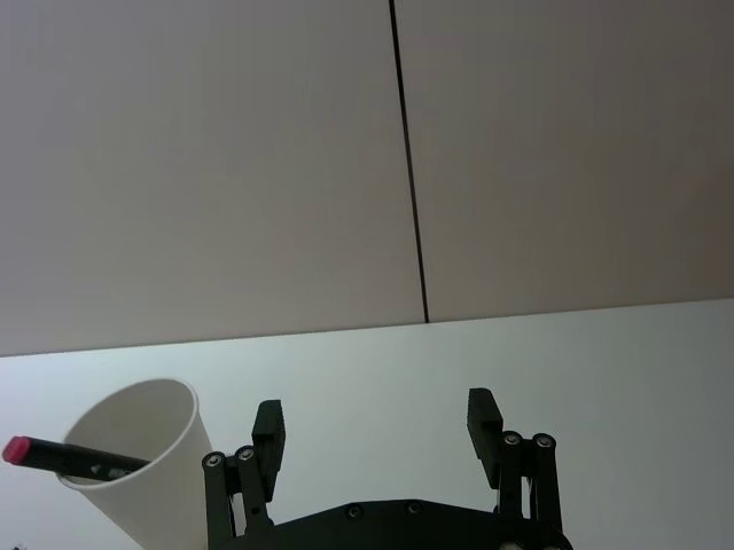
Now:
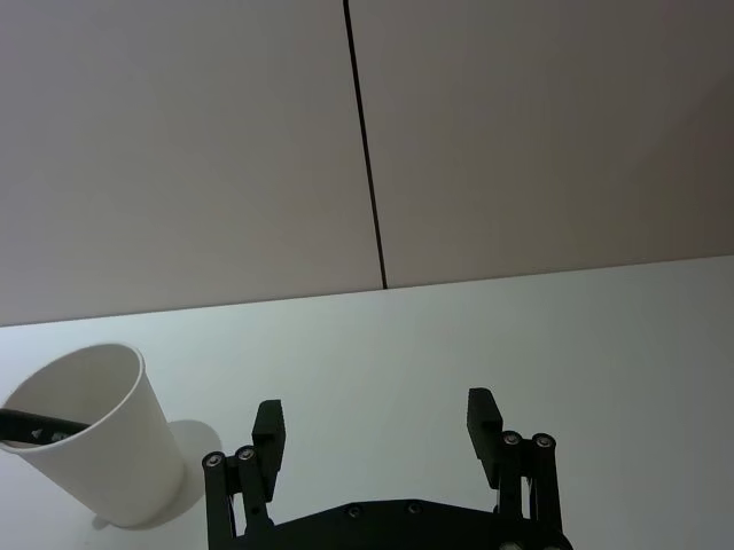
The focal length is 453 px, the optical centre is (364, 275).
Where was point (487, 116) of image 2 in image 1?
[535, 152]
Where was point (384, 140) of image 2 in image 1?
[430, 177]
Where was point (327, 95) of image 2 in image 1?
[374, 135]
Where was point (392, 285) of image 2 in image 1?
[434, 319]
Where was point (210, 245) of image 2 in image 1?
[257, 278]
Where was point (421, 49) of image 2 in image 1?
[468, 89]
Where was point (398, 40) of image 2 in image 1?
[445, 81]
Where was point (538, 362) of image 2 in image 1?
[591, 404]
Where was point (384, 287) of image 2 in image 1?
[426, 320]
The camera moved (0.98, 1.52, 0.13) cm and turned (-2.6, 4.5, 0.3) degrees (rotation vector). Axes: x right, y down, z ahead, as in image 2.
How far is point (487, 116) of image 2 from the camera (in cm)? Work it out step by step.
Same point in image 1: (535, 152)
Lens distortion: small
Without the rotation = (535, 152) rotated by (2.6, -4.5, -0.3) degrees = (497, 132)
Disparity in y = 132 - 116 = 16 px
Pixels from centre = 132 - 275 = -143 px
Depth = (focal length * move down - pixels from centre * move ahead) / disparity = (453 * 1.52 - (-143) * 0.13) / 16 = (688.56 - (-18.59)) / 16 = 707.15 / 16 = 44.2 cm
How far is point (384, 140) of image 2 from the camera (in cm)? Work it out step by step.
Same point in image 1: (430, 177)
Lens distortion: small
Without the rotation = (430, 177) rotated by (2.6, -4.5, -0.3) degrees = (394, 156)
Disparity in y = 156 - 140 = 16 px
Pixels from centre = 156 - 275 = -119 px
Depth = (focal length * move down - pixels from centre * move ahead) / disparity = (453 * 1.52 - (-119) * 0.13) / 16 = (688.56 - (-15.47)) / 16 = 704.03 / 16 = 44.0 cm
